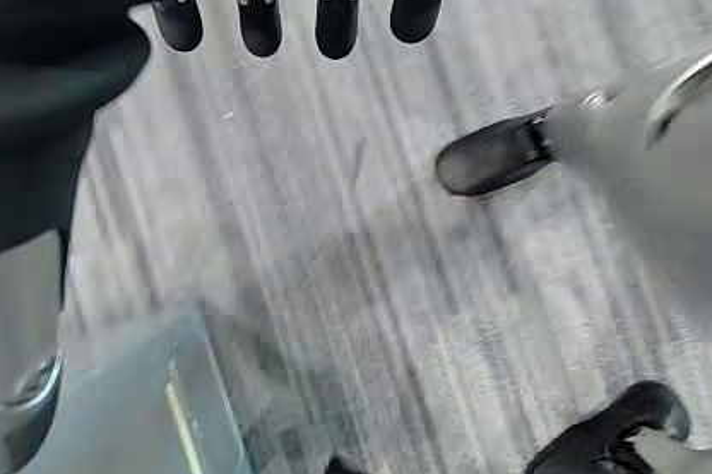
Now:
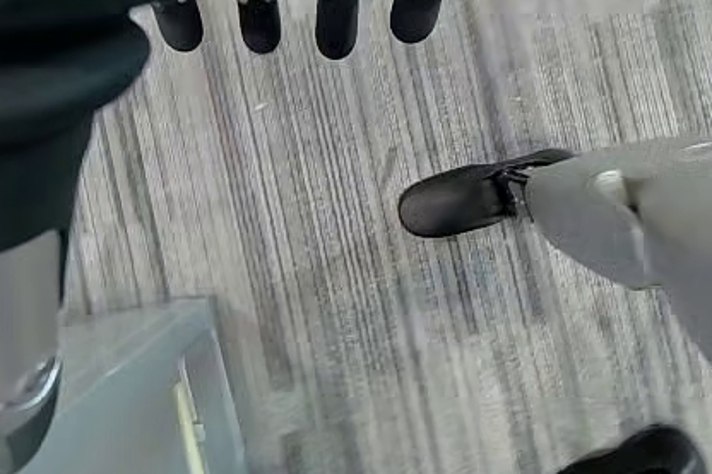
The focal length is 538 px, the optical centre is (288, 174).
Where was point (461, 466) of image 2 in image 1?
[457, 444]
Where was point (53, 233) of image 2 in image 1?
on the gripper
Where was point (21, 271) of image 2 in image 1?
on the gripper
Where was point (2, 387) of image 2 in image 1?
on the gripper
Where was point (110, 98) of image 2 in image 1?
on the gripper
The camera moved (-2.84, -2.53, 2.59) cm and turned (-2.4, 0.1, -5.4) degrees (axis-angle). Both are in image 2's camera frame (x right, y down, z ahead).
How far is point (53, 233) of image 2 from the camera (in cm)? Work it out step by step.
Match in image 1: it moves with the camera, so can't triangulate
Depth ≈ 6.7 cm
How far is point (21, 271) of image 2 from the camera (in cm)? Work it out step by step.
Match in image 1: it moves with the camera, so can't triangulate
Depth ≈ 6.5 cm
